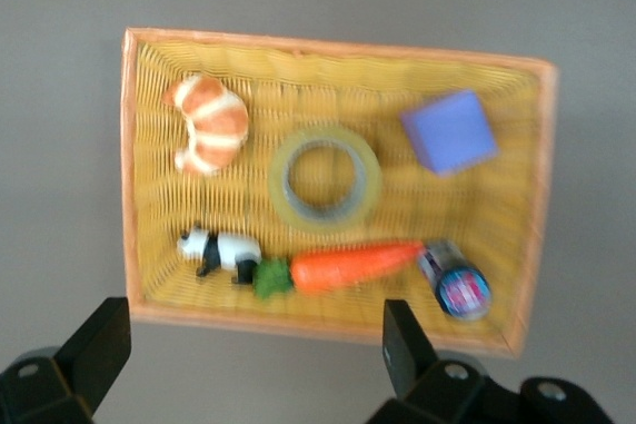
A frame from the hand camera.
vertical offset of the tape near (277, 180) from the tool axis in the end effector's frame? Tell me briefly.
Answer: A correction of 2 cm up.
In the image from the wrist camera, what shift lines the gripper up on the tray near (335, 49)? Answer in a sentence.
Answer: That's 6 cm right and 14 cm up.
Along the approach axis only, how far from the fingertips to the tape near (277, 180)? Tell me briefly.
Answer: 27 cm ahead.
